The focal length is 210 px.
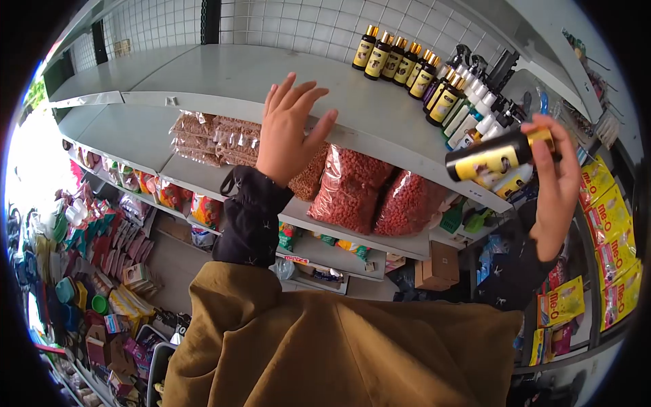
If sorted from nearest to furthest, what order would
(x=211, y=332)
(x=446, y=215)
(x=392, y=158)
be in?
(x=211, y=332) < (x=392, y=158) < (x=446, y=215)

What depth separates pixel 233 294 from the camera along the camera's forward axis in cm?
24.6

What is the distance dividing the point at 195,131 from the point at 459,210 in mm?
1077

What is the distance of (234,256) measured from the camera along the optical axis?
259mm

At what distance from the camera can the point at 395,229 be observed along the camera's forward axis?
525 mm

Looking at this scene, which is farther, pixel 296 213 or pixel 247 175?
pixel 296 213

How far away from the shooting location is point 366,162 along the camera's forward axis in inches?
17.88

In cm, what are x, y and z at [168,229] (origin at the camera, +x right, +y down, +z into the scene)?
(-102.2, 15.8, 108.7)

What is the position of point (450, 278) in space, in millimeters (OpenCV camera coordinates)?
(818, 487, 1145)

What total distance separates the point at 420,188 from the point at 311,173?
26.9 centimetres

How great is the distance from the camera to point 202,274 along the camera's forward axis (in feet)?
0.836

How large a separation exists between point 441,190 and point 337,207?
27.2 centimetres

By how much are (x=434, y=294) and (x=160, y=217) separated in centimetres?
189.7

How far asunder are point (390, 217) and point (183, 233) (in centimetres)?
128.2

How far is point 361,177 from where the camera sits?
0.464m

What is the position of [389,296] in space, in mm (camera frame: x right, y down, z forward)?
(463, 672, 1379)

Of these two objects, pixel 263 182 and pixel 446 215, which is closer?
pixel 263 182

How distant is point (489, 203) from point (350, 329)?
34.5 centimetres

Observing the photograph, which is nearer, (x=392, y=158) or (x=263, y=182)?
(x=263, y=182)

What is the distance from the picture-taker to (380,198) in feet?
1.680

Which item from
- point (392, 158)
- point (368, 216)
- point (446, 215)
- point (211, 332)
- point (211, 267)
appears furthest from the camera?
point (446, 215)

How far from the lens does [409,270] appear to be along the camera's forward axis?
131.1cm

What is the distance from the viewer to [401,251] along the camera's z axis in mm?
592
